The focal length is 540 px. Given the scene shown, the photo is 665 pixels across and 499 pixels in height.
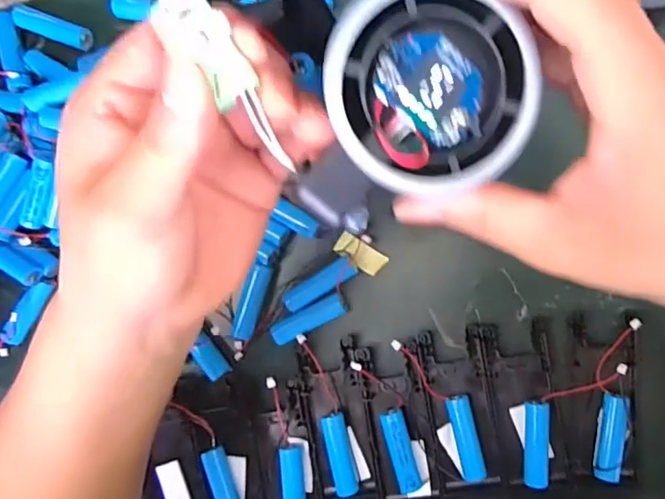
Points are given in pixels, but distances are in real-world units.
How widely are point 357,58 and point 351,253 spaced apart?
0.204 m

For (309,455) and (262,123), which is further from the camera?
(309,455)

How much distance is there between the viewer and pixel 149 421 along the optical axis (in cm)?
24.7

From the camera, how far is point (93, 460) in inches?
9.34

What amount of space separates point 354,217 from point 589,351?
20.7cm

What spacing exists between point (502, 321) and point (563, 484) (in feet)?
0.343

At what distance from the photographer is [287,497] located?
1.114 ft

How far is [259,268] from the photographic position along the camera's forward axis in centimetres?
34.9

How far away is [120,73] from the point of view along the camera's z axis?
6.88 inches

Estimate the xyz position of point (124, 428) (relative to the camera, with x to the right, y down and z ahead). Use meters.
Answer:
(-0.083, 0.073, 0.233)

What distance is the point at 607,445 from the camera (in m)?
0.292

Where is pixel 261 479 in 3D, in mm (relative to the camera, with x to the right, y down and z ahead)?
(-44, 149, 356)

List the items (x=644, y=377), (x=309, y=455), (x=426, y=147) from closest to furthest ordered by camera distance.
1. (x=426, y=147)
2. (x=644, y=377)
3. (x=309, y=455)

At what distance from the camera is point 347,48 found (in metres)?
0.140

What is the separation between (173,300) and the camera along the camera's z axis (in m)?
0.196

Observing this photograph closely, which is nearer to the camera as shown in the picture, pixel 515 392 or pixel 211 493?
pixel 515 392

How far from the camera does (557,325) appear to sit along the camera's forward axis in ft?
1.029

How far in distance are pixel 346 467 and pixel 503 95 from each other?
0.262 m

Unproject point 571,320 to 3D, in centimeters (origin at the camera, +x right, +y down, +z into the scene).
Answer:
(14.6, 4.4, 31.0)

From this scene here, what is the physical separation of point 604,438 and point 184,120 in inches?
11.08

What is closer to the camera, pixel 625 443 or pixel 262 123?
pixel 262 123

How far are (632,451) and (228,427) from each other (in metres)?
0.252

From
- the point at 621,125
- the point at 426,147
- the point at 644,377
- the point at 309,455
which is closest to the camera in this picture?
the point at 621,125
